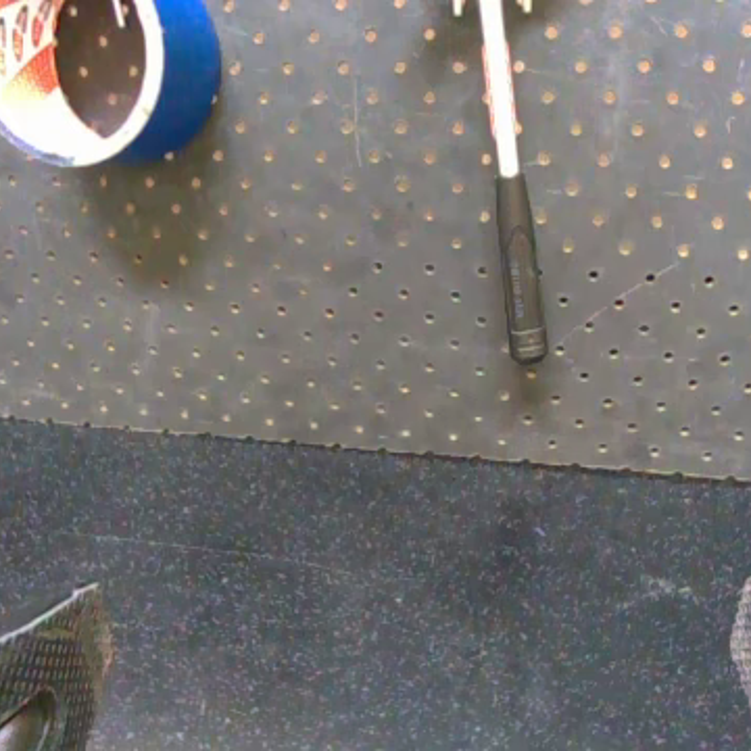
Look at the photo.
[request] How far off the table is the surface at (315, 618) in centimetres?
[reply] 0.0 cm
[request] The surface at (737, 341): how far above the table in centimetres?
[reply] 7.4 cm
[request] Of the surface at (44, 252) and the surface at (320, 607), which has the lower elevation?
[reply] the surface at (320, 607)
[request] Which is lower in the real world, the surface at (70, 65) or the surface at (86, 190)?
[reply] the surface at (86, 190)
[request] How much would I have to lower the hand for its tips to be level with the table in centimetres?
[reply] 14.8 cm
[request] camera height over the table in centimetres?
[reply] 22.5 cm
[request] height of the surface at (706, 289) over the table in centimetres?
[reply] 9.8 cm
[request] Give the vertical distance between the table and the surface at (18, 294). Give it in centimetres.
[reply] 8.1 cm
